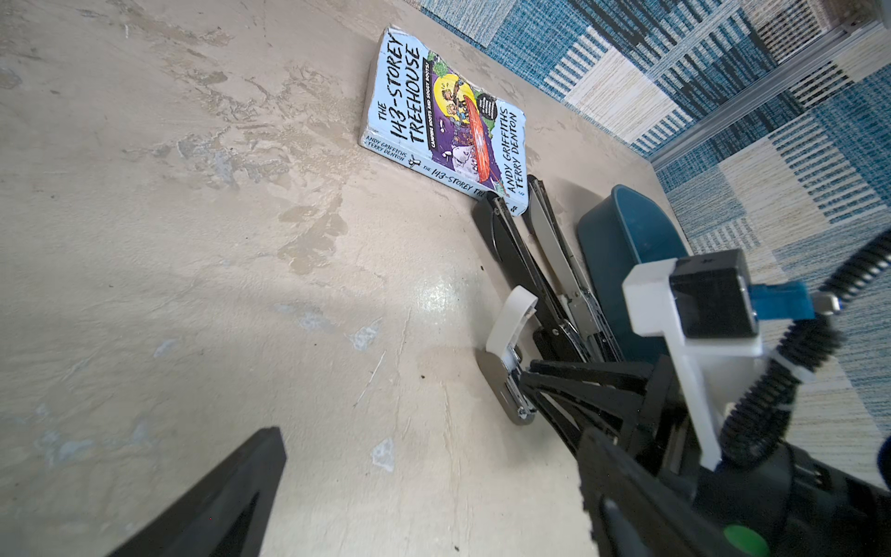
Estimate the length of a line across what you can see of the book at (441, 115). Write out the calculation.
Physical span ~ 19.7 cm
Opposite edges: (368, 81), (525, 155)
Span in the image = sqrt((525 - 368)**2 + (155 - 81)**2) = 174 px
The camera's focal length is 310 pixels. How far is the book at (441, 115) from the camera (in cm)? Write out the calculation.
Depth = focal length * physical span / span in the image = 310 * 19.7 / 174 = 35.1 cm
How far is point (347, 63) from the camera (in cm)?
32.5
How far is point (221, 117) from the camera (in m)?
0.229
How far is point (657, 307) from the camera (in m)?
0.150
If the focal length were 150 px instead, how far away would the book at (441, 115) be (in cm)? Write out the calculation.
Depth = focal length * physical span / span in the image = 150 * 19.7 / 174 = 17.0 cm
